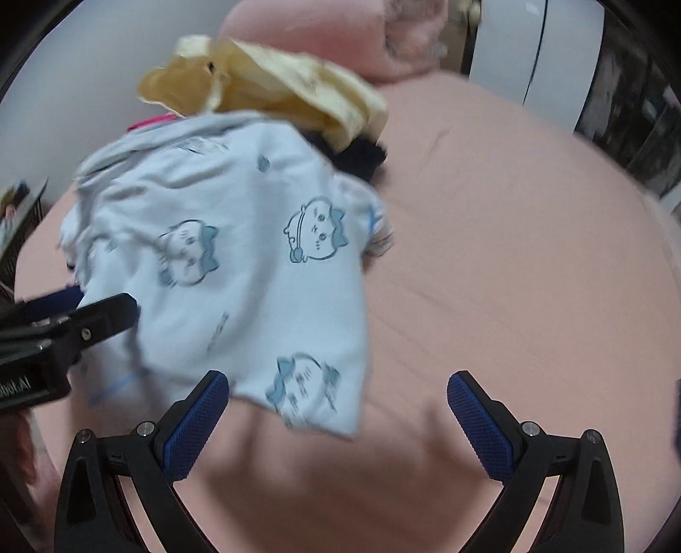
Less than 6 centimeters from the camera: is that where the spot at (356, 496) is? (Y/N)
N

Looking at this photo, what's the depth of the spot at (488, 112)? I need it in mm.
468

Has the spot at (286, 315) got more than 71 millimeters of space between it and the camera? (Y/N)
Y

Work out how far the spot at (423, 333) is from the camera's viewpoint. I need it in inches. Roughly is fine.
7

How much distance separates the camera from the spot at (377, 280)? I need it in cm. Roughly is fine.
21

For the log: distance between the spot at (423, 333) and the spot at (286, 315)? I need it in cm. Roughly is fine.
10

